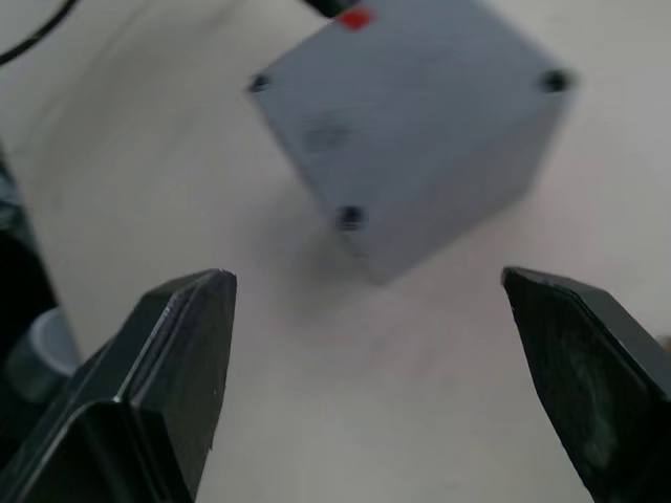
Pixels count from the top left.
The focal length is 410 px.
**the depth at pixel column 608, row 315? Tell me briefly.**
Somewhere near 67 millimetres.

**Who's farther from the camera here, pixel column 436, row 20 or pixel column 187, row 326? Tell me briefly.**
pixel column 436, row 20

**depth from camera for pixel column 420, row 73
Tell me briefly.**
Somewhere near 124 millimetres.

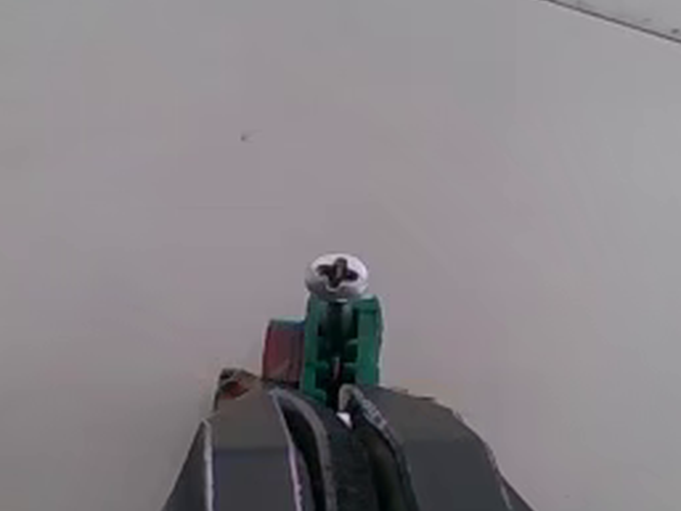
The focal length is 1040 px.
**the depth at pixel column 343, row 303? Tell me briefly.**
Somewhere near 110 millimetres.

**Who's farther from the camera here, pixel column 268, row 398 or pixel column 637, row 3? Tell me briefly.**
pixel column 637, row 3

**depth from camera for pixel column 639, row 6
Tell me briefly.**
Somewhere near 211 millimetres.

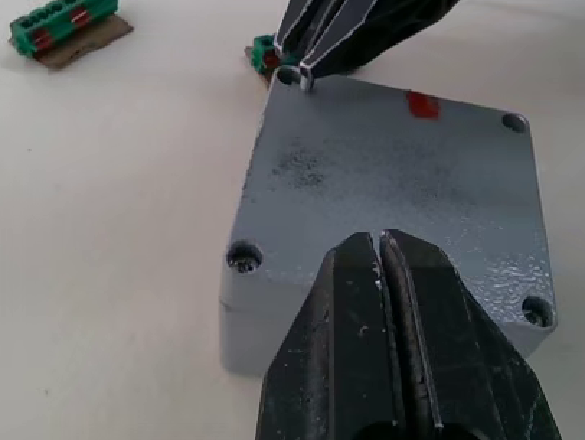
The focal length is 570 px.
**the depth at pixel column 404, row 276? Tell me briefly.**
Somewhere near 76 millimetres.

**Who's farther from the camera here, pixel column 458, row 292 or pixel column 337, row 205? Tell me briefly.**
pixel column 337, row 205

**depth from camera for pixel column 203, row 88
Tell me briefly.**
Somewhere near 217 millimetres.

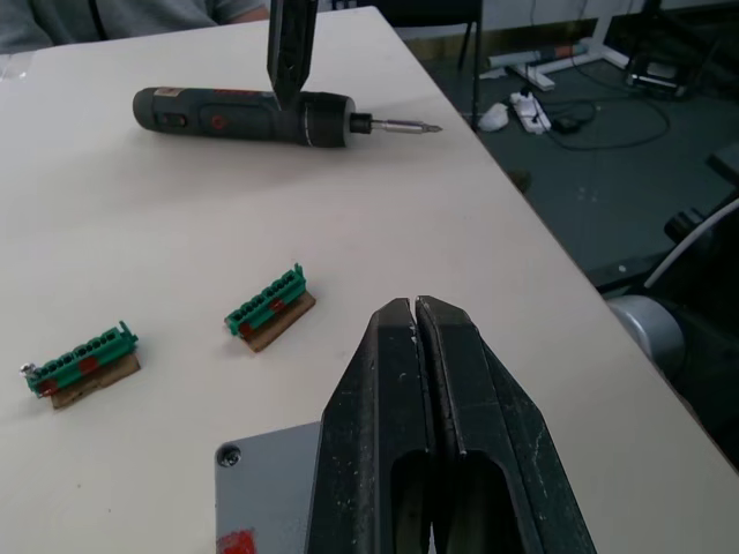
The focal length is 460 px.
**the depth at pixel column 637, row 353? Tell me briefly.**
Somewhere near 210 millimetres.

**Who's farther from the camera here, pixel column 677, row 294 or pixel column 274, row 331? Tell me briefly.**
pixel column 677, row 294

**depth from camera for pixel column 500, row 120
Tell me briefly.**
Somewhere near 1483 millimetres.

